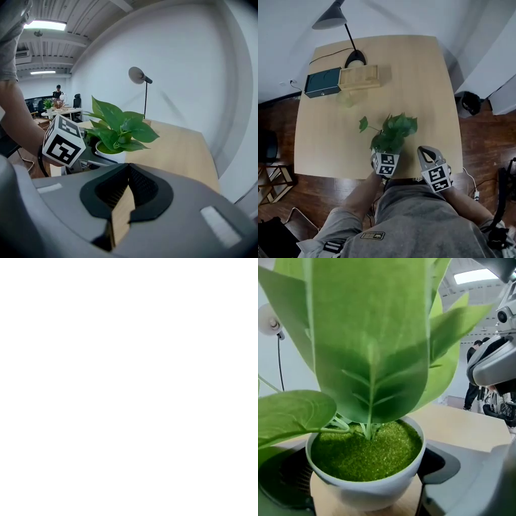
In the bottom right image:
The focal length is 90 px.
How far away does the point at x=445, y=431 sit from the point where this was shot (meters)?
Its depth is about 0.188 meters.
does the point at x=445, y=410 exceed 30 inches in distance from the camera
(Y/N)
N
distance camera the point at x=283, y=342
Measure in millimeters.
It's roughly 399 millimeters from the lens.
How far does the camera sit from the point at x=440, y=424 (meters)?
0.218 meters, roughly.
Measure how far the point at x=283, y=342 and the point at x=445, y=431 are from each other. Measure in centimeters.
Roughly 99.9 centimeters.
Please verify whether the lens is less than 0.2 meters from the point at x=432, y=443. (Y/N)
Y
